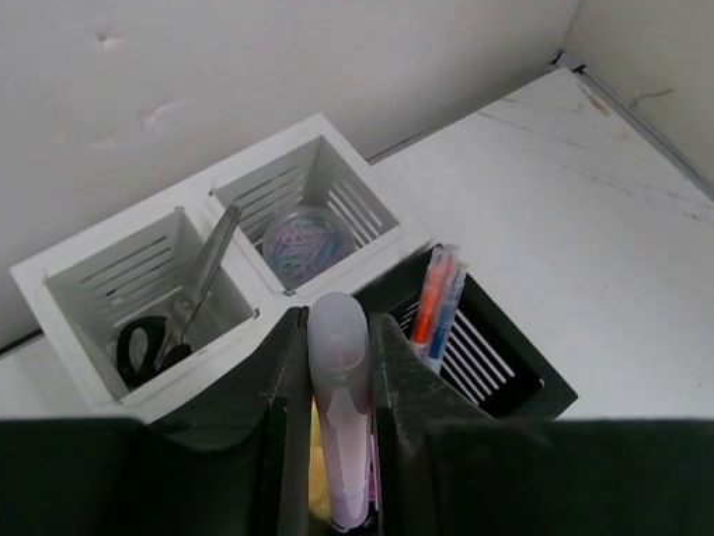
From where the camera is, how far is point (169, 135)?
36.3 centimetres

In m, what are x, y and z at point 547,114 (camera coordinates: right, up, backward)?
(0.188, 0.151, -0.533)

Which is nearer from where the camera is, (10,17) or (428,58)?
(10,17)

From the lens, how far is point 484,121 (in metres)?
0.519

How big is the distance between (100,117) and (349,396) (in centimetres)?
28.4

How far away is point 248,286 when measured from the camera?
27.5cm

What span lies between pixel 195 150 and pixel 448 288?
0.709 ft

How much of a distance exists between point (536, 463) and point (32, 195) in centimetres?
37.0

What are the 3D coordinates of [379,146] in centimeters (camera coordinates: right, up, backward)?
(2.1, 11.4, -51.6)

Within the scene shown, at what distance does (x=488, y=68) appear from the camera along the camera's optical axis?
1.794 ft

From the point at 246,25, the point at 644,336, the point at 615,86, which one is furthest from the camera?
the point at 615,86

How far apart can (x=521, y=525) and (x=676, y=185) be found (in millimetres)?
569

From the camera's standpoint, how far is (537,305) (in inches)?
17.12

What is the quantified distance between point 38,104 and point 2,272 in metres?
0.134

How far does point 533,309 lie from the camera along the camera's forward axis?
433 millimetres

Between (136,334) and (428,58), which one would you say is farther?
(428,58)

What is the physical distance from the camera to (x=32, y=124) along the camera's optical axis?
0.299 metres

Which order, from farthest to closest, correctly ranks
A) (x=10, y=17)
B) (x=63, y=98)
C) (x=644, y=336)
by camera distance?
1. (x=644, y=336)
2. (x=63, y=98)
3. (x=10, y=17)

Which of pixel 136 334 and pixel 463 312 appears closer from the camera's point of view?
pixel 463 312

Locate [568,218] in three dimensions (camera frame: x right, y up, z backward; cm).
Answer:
(18.6, 4.4, -47.8)

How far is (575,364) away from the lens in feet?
1.362

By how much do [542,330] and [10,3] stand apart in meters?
0.388

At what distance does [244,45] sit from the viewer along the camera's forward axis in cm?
34.5
